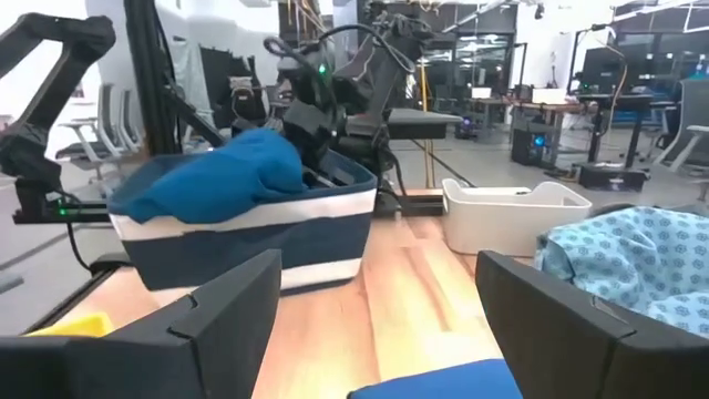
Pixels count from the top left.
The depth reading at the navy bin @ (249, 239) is 36.1 cm.
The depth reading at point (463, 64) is 489.8 cm.
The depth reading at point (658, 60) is 377.4 cm.
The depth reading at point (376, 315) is 38.7 cm.
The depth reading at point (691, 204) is 298.4 cm.
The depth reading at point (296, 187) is 35.5 cm.
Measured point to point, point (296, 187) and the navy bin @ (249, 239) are 7.1 cm apart.
